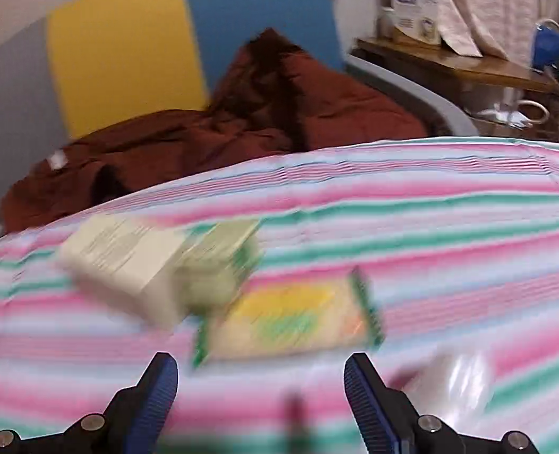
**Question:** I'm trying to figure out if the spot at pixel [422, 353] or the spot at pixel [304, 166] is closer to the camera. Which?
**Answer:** spot at pixel [422, 353]

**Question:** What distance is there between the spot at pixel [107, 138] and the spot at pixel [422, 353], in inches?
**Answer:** 31.2

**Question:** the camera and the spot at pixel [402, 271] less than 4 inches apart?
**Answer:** No.

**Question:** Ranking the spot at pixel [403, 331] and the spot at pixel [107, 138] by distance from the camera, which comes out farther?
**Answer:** spot at pixel [107, 138]

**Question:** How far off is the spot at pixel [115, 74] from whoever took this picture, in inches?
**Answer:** 26.7

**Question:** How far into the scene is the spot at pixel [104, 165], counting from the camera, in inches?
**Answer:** 23.6

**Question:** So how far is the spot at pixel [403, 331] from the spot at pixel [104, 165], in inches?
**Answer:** 25.0

